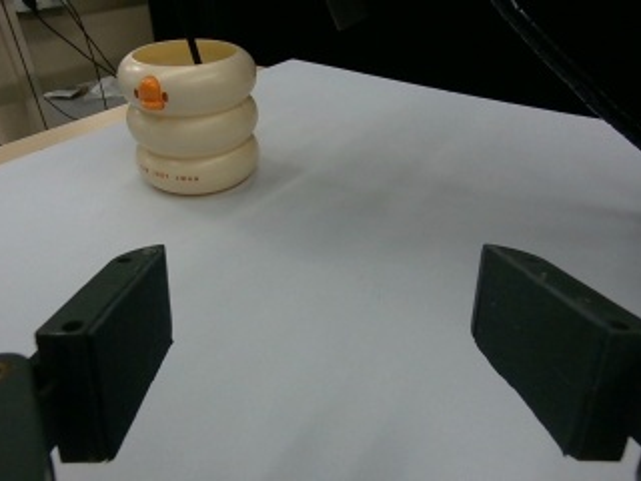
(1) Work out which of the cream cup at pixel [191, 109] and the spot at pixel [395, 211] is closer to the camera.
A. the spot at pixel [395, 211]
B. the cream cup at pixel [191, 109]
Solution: B. the cream cup at pixel [191, 109]
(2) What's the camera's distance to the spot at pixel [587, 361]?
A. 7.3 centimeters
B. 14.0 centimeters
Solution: A. 7.3 centimeters
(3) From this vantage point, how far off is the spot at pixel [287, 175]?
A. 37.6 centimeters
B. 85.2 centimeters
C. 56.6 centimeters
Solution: A. 37.6 centimeters
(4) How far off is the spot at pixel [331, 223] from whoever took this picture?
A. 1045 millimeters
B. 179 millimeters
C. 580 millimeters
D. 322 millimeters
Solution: D. 322 millimeters
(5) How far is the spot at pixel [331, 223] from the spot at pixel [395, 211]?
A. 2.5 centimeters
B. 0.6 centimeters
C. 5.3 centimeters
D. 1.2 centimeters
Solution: C. 5.3 centimeters
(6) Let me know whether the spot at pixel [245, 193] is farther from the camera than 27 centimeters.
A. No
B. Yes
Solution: B. Yes
